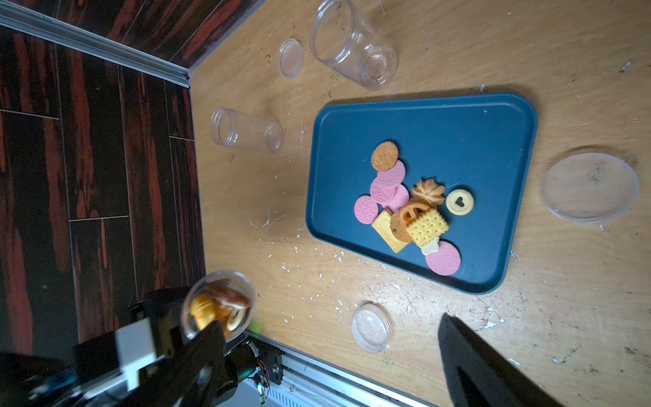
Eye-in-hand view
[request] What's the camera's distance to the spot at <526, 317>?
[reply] around 256 mm
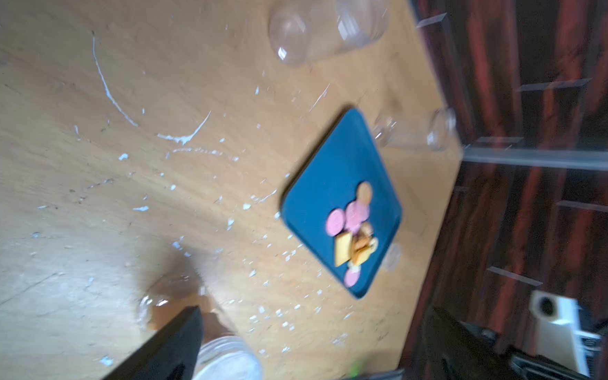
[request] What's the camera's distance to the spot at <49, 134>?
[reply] around 175 mm
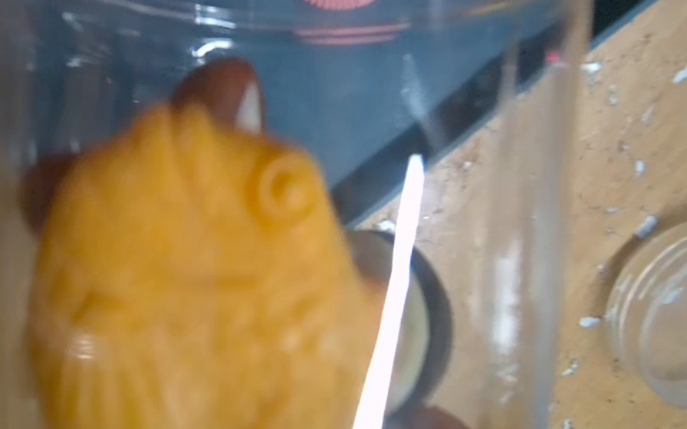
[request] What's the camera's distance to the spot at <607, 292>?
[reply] around 211 mm
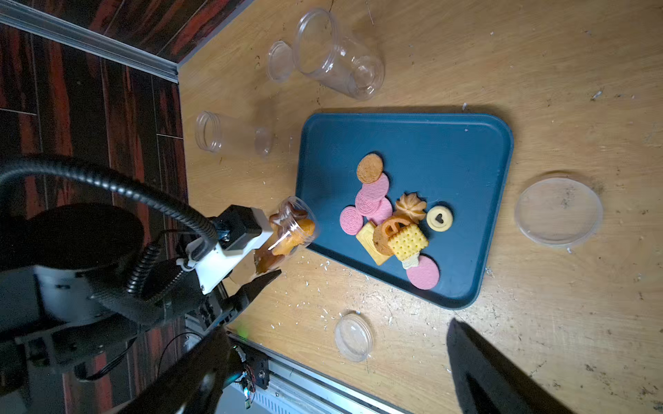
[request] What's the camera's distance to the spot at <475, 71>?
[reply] around 267 mm
